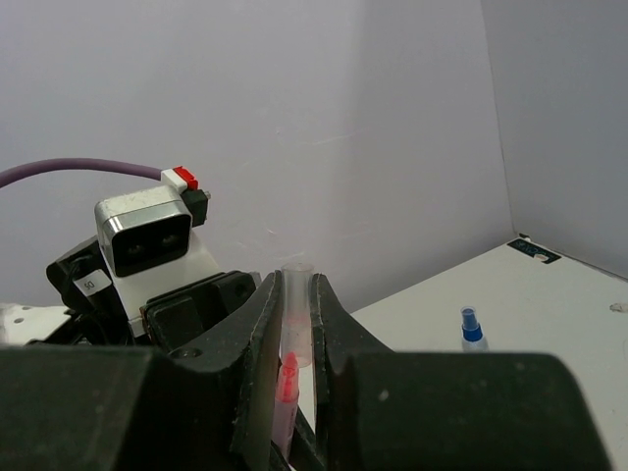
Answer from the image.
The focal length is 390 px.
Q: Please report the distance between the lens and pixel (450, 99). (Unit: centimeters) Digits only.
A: 71.6
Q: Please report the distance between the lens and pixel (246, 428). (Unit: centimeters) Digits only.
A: 6.8
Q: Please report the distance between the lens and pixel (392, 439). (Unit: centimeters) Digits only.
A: 3.0
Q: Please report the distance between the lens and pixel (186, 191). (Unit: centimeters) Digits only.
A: 21.5
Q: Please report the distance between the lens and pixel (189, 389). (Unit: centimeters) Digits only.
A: 4.6
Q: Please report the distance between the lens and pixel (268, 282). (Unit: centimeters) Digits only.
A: 13.5
